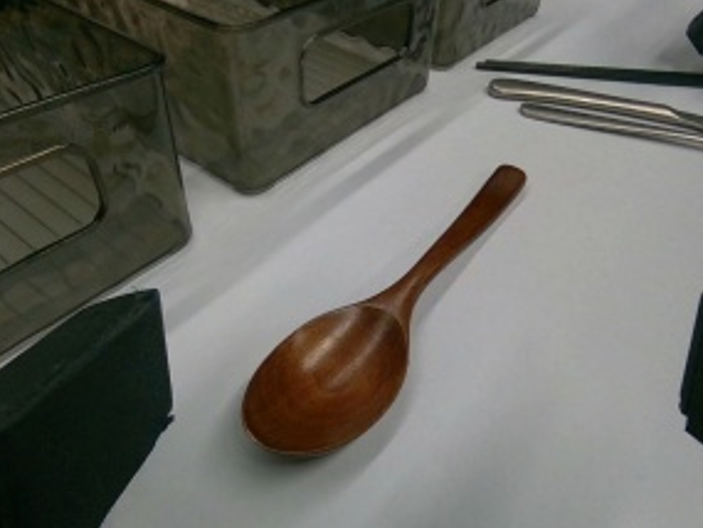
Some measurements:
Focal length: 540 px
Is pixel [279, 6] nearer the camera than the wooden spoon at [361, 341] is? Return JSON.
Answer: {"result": false}
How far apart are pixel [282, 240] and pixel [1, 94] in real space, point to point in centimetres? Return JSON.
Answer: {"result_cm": 18.6}
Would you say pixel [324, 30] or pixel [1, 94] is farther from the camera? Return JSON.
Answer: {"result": "pixel [1, 94]"}
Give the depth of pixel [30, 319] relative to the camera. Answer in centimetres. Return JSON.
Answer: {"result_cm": 18.5}
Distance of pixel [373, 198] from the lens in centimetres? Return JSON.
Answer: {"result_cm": 25.3}
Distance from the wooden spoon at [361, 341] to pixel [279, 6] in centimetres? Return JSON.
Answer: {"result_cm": 30.5}
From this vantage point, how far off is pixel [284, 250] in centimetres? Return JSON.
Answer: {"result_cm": 22.7}
